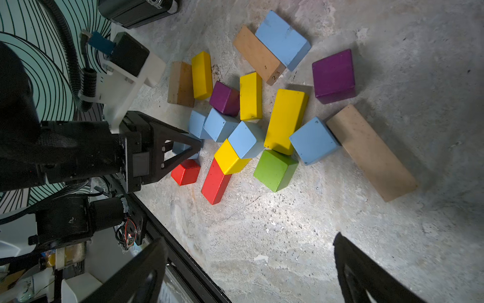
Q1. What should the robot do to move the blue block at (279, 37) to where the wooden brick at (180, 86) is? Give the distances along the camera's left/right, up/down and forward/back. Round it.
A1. 5in left, 1in down, 3in forward

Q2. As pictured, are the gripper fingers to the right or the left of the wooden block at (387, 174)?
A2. left

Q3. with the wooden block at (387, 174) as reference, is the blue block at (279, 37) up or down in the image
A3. up

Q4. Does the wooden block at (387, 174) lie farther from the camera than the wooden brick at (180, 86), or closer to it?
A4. closer

